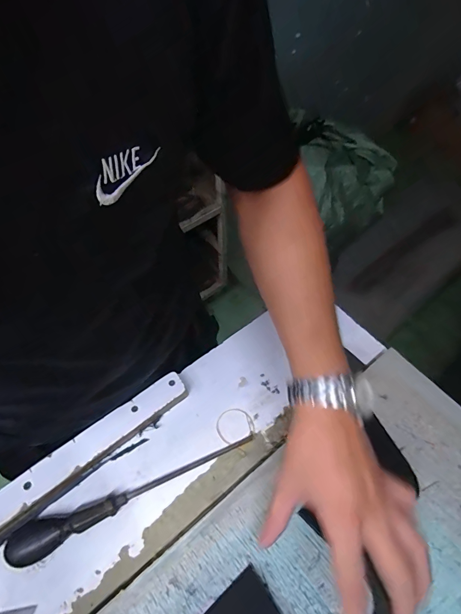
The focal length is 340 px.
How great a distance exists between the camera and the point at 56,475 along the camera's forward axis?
38.6 cm

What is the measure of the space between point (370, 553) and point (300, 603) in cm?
12.0

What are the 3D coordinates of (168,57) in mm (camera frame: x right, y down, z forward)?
(-51, -209, 296)

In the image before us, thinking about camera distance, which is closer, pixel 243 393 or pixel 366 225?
pixel 243 393

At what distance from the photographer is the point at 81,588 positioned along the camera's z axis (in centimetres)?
34.3

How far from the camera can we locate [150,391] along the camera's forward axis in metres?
0.442

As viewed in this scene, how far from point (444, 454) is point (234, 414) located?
253 millimetres

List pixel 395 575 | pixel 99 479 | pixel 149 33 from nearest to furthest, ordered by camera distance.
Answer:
pixel 395 575
pixel 149 33
pixel 99 479

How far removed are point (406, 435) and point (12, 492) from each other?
452 millimetres

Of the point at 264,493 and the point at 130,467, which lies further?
the point at 130,467

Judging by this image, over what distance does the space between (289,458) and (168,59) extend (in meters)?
0.354

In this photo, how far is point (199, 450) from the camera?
0.421 m

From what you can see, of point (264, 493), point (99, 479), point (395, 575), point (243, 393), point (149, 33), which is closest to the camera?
point (395, 575)

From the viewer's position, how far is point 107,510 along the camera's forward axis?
1.205 ft

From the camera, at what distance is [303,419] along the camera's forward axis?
286 mm

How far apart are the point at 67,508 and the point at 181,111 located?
43.3 centimetres

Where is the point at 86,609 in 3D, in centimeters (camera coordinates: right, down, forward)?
(-14.2, 30.0, 33.5)

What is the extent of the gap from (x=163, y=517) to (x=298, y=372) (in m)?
0.235

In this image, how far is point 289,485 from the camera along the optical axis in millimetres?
282

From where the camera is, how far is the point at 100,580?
0.348 m

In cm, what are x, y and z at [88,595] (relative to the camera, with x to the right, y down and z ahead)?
(-14.2, 29.2, 34.1)

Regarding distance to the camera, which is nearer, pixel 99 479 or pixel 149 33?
pixel 149 33

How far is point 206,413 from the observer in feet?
1.469
